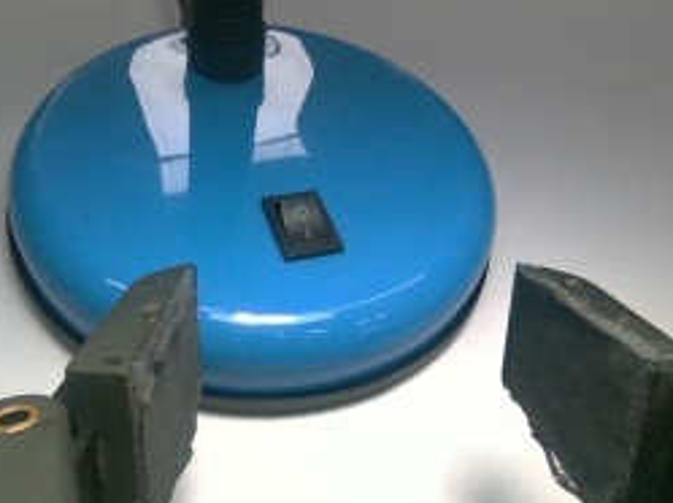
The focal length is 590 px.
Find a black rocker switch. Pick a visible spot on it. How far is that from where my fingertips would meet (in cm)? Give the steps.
Where the fingertips would meet: at (344, 339), depth ≈ 11.4 cm
Black rocker switch: at (304, 231), depth ≈ 14.5 cm
Ahead = object depth - fingertip depth = 14.5 - 11.4 = 3.1 cm
Right of the fingertips ≈ -0.7 cm
Down from the fingertips ≈ -2.5 cm
Distance = √(ahead² + right² + down²) = √(3.1² + (-0.7)² + (-2.5)²) = 4.0 cm
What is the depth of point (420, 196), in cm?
15.9
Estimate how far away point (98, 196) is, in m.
0.148
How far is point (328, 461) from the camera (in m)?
0.138
